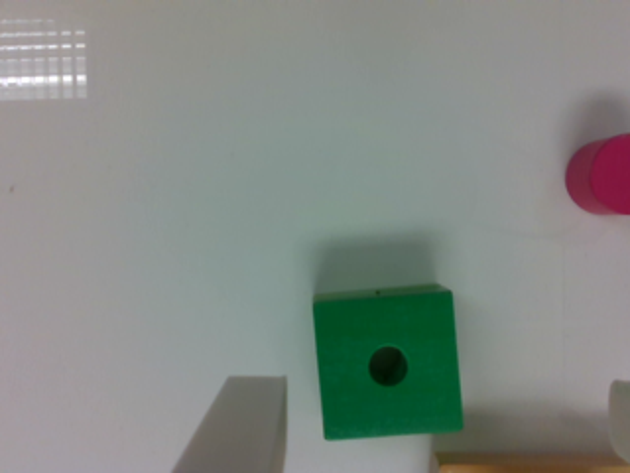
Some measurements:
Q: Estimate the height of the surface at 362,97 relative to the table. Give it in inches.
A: It's 0.0 in up.
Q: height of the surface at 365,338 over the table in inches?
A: It's 1.1 in up.
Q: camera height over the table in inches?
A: The camera is at 11.1 in.
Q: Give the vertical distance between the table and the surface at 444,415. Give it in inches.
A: Its height is 1.1 in.
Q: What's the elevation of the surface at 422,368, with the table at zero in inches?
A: Its height is 1.1 in.
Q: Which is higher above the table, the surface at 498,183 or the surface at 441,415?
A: It's the surface at 441,415.
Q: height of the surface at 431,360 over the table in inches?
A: It's 1.1 in up.
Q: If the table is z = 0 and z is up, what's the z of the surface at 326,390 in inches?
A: It's 1.1 in up.
